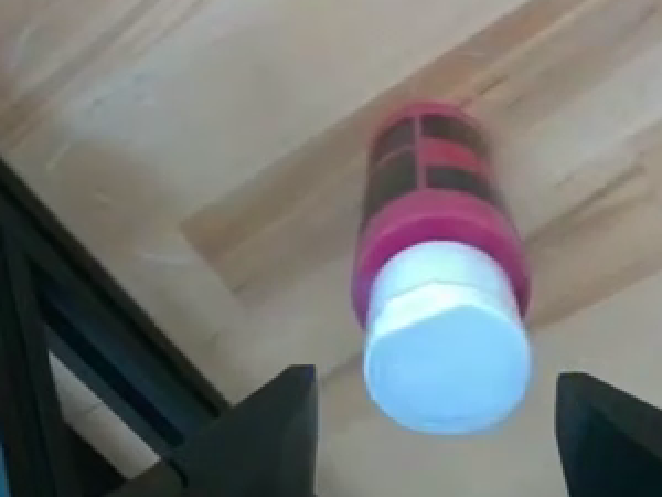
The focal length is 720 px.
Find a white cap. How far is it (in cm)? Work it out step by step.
Pixel: (446, 358)
Edge pixels: (446, 241), (446, 434)
Size in the image = 434 - 241 = 193 px
True size ≈ 3.2 cm
Distance = focal length · true size / size in the image = 720 · 3.2 / 193 = 11.9 cm
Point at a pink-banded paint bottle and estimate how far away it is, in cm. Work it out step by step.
Pixel: (442, 266)
Edge pixels: (353, 271), (525, 267)
Size in the image = √((525 - 353)² + (271 - 267)²) = 172 px
True size ≈ 3.1 cm
Distance = focal length · true size / size in the image = 720 · 3.1 / 172 = 13.0 cm
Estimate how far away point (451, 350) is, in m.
0.112
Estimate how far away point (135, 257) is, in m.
0.217
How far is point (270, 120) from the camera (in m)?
0.194
